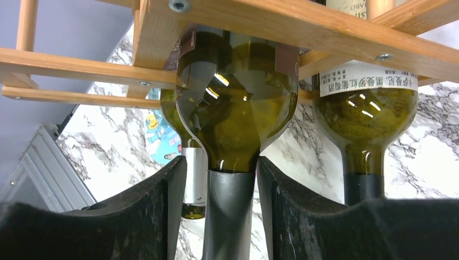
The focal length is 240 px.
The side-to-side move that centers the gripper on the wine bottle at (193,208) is 3.0 centimeters left.
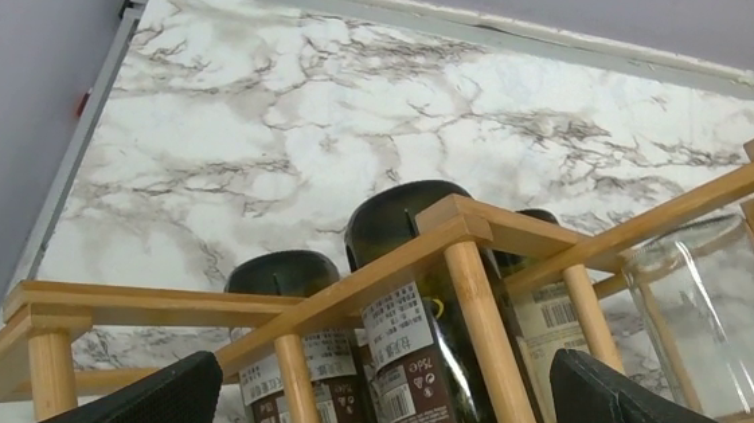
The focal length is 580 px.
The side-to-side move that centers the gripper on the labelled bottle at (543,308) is 8.4 centimeters right.
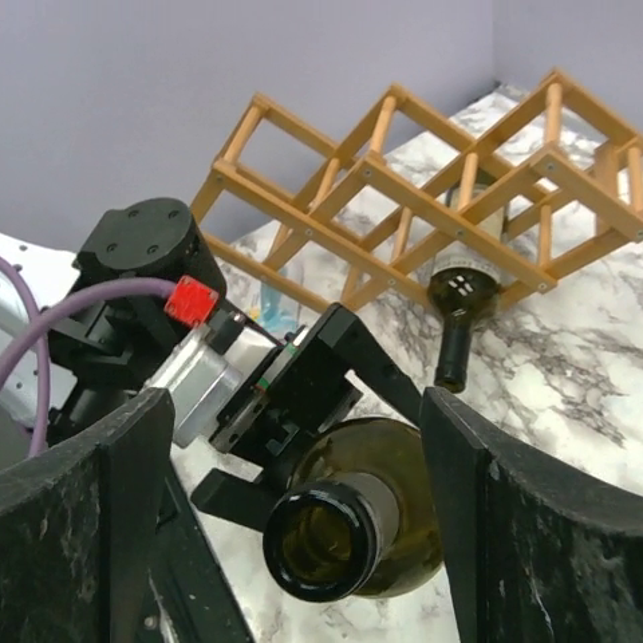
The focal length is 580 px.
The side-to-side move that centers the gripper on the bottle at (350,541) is 1.3 centimeters right.
